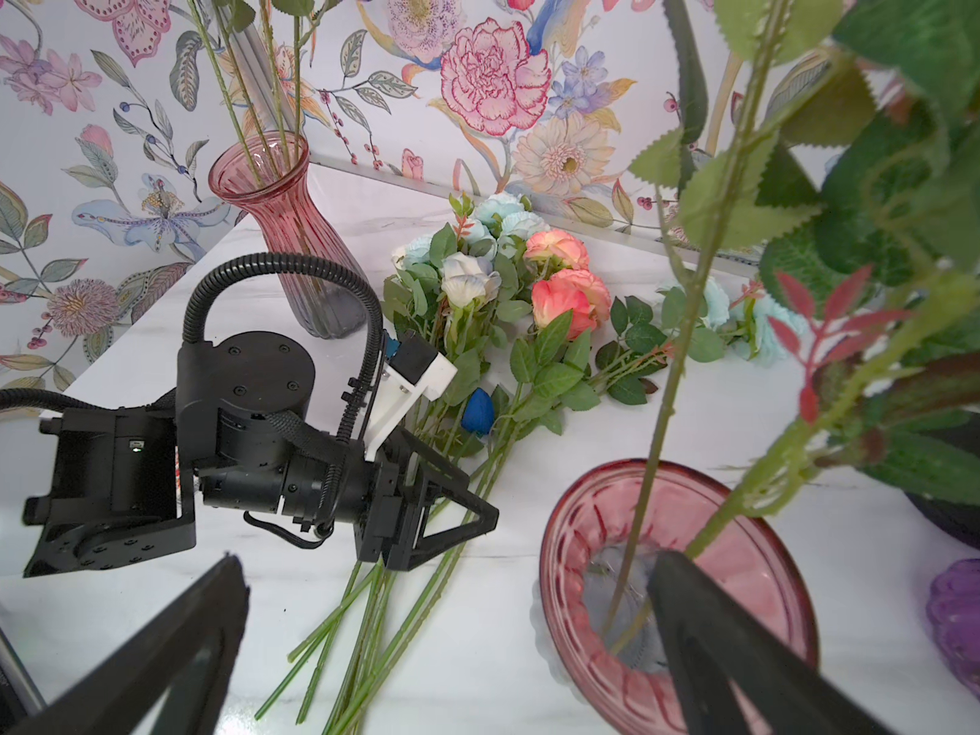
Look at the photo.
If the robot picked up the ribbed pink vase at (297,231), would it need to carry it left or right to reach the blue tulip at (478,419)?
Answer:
right
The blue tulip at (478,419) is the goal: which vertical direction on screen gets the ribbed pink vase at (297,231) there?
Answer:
down
